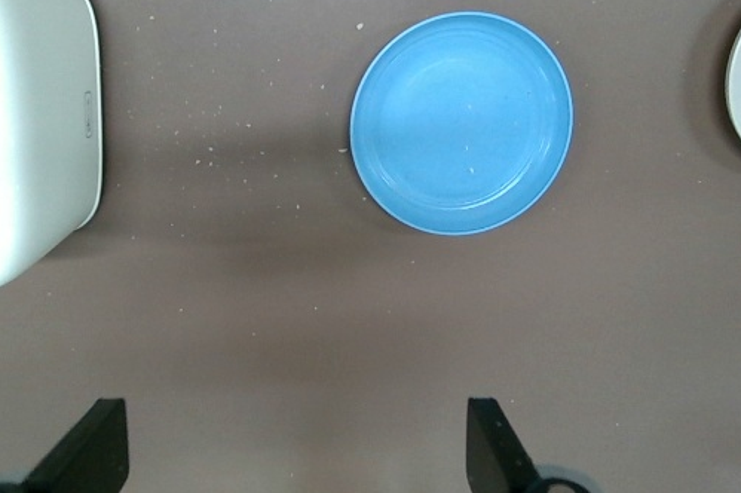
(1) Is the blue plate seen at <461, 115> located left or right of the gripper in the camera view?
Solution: Right
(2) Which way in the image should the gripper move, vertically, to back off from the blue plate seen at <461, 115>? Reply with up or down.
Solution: Down
